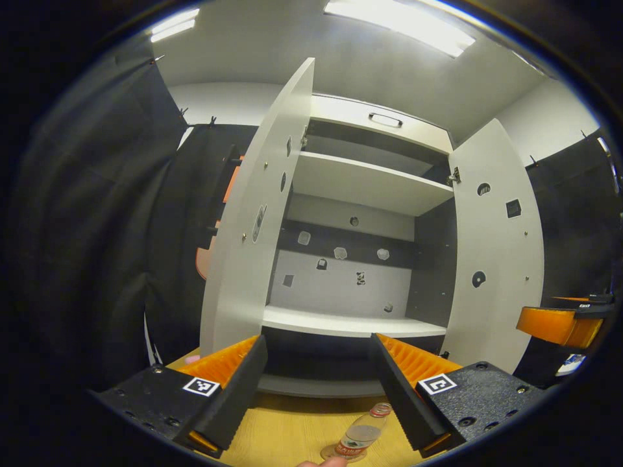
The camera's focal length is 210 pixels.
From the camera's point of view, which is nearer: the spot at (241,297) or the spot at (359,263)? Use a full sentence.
Out of the spot at (241,297) and the spot at (359,263), closest to the camera is the spot at (241,297).

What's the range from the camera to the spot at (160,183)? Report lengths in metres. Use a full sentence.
In camera coordinates, the spot at (160,183) has a depth of 0.778 m.

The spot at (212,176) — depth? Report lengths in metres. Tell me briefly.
The spot at (212,176) sits 0.925 m from the camera.

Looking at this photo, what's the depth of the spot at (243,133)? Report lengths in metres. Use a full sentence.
By my estimate, the spot at (243,133) is 0.988 m from the camera.

